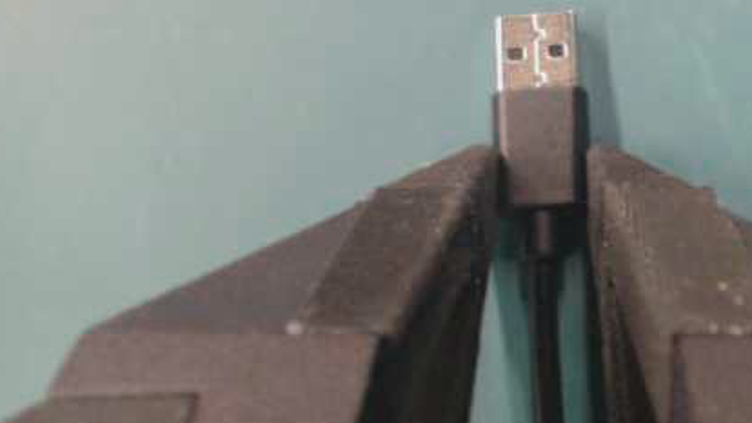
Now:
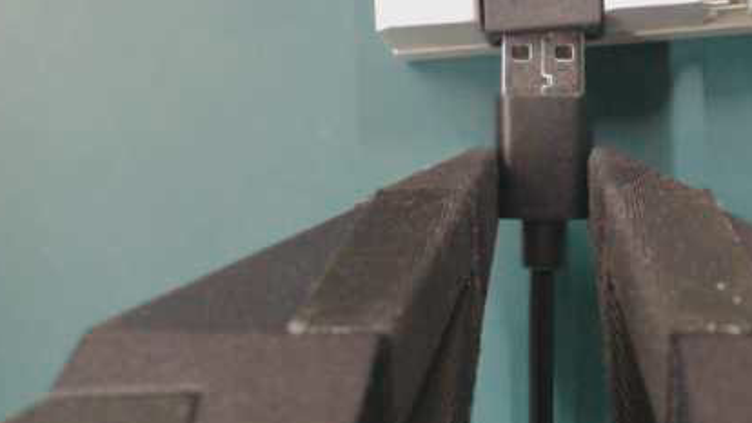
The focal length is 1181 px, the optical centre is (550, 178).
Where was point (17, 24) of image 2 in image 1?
out of view
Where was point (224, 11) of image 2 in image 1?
out of view
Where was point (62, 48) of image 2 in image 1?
out of view
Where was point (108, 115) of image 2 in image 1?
out of view
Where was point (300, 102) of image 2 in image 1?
out of view
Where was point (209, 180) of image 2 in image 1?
out of view
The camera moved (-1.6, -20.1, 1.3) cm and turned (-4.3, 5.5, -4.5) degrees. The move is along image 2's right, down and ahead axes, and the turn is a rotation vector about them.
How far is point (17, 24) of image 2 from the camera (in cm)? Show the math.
Same point in image 1: out of view, so can't triangulate
Depth by eye ≈ 15.0 cm
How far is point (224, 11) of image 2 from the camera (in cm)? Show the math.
Same point in image 1: out of view, so can't triangulate
Depth by eye ≈ 14.8 cm
